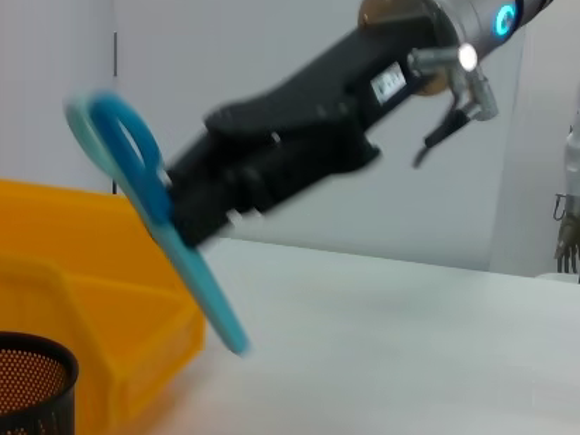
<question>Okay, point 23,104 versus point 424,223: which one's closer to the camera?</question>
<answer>Point 23,104.</answer>
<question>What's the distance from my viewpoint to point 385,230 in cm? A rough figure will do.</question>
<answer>Approximately 88 centimetres.</answer>
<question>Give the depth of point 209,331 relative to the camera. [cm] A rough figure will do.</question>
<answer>Approximately 66 centimetres.</answer>
